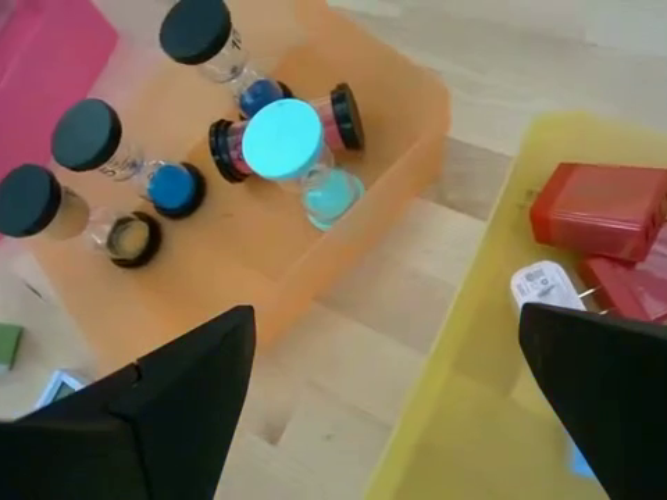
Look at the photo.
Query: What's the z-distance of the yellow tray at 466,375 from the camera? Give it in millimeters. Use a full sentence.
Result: Relative to the camera, the yellow tray at 466,375 sits at a depth of 264mm.
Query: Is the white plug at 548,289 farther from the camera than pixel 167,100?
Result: No.
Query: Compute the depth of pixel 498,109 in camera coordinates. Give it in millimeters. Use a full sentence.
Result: In camera coordinates, pixel 498,109 has a depth of 302mm.
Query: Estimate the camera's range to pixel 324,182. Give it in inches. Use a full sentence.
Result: From the viewpoint of this photo, pixel 324,182 is 9.9in away.
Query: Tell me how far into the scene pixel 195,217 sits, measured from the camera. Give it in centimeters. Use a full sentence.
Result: Pixel 195,217 appears at a camera distance of 35.6cm.
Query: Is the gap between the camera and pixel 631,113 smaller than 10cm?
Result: No.
